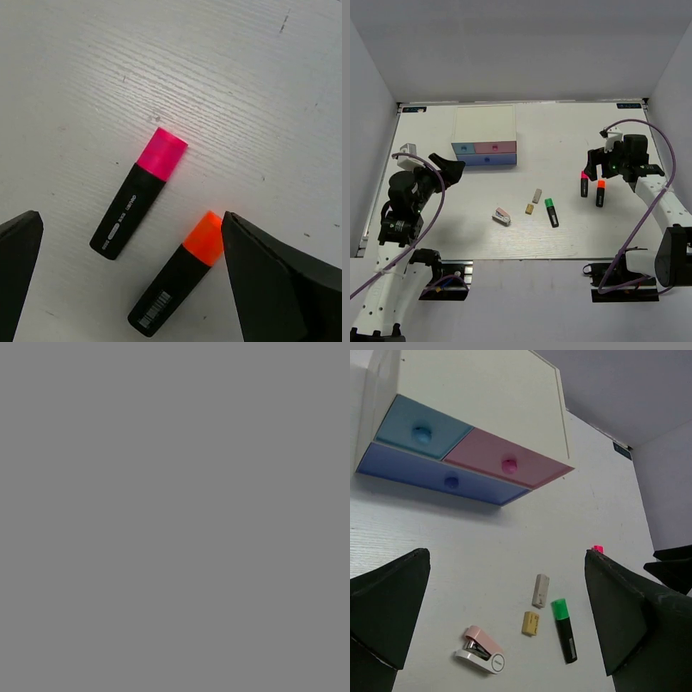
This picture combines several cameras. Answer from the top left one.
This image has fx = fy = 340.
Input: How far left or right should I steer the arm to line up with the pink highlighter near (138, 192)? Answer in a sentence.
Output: The TCP must translate sideways to align with the pink highlighter near (138, 192), by 1 mm to the right.
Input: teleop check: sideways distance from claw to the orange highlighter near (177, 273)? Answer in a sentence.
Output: Relative to the jaws, the side-to-side position of the orange highlighter near (177, 273) is 29 mm to the right.
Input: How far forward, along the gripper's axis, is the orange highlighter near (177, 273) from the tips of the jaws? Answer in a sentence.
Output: Ignoring sideways offset, the orange highlighter near (177, 273) is ahead of the fingertips along the tool axis by 21 mm.
